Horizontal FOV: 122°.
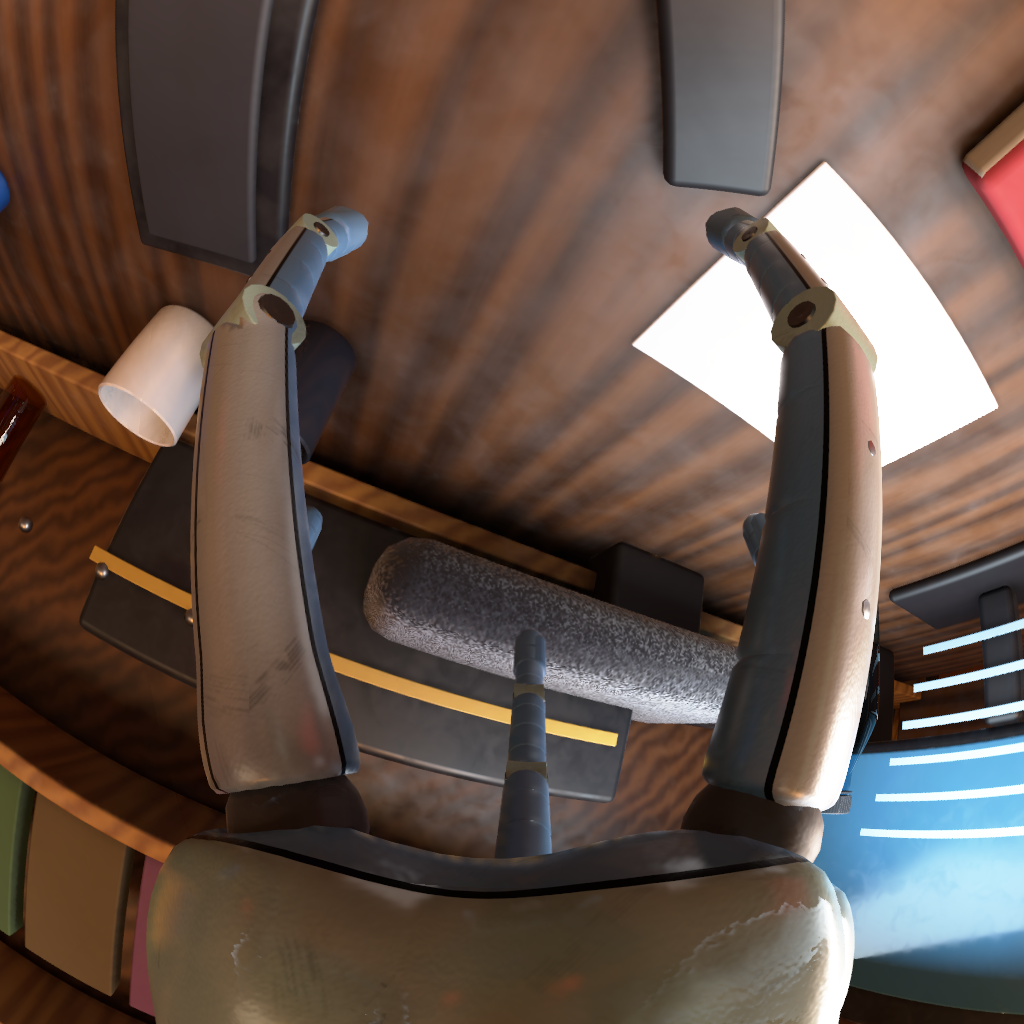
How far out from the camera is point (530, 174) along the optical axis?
193 millimetres

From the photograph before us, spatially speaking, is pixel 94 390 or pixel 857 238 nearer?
pixel 857 238

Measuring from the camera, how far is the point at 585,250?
8.92 inches

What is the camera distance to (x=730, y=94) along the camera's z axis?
122 mm

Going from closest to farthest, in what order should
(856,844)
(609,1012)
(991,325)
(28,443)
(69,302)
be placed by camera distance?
(609,1012) → (991,325) → (69,302) → (856,844) → (28,443)

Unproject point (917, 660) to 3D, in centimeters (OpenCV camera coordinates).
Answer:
(78.8, 28.9, 66.4)

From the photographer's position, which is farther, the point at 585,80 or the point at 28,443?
the point at 28,443

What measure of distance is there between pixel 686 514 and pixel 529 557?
16.9 centimetres

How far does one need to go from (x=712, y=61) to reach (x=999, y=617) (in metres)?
0.602

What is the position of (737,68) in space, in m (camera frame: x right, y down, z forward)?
(0.086, -0.169, 0.111)

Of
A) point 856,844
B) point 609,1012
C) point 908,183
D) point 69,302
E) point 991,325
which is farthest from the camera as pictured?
point 856,844

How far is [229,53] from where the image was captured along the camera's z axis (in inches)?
4.86

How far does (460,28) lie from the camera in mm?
129

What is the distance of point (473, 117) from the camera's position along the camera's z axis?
6.68 inches

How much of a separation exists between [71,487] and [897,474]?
37.08 inches

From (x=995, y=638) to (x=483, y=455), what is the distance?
2.009 ft

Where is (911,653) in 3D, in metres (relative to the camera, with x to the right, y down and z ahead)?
(0.733, 0.260, 0.637)

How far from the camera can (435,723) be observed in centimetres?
41.1

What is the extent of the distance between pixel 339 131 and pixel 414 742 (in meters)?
0.461

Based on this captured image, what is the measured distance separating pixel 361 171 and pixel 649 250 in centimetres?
16.0

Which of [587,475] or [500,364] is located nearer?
[500,364]

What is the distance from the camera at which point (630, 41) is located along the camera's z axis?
0.123m

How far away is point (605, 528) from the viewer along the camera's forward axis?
1.634 feet
